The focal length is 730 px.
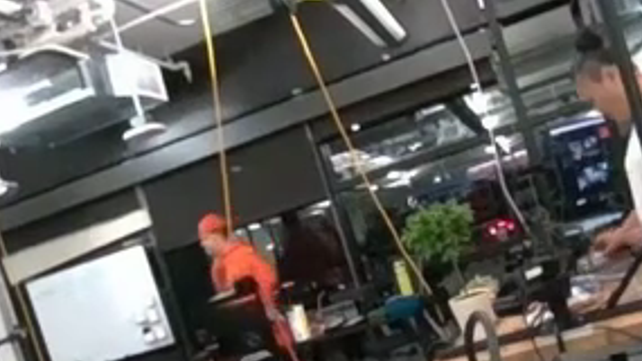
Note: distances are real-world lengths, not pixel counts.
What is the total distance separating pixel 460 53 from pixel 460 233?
2886 mm

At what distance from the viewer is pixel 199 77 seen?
18.543 ft

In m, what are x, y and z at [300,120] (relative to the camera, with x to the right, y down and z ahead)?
(-0.141, -0.422, 5.422)

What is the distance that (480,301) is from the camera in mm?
2343

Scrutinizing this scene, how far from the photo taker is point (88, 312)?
534.3 cm

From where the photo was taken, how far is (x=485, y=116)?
16.560ft

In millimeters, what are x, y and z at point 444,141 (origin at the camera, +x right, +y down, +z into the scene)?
(873, -266, 5146)

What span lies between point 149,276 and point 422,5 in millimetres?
2729

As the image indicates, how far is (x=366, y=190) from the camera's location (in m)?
5.21

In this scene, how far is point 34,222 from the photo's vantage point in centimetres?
574.6

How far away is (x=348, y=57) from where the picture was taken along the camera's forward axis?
17.548 ft

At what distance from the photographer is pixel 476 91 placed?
5.11 m

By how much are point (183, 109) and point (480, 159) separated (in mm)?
2250

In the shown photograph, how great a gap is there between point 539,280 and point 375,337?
2683mm

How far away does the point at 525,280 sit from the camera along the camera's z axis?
214.5 cm

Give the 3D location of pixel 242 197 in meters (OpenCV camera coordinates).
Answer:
(-0.579, 0.137, 5.469)
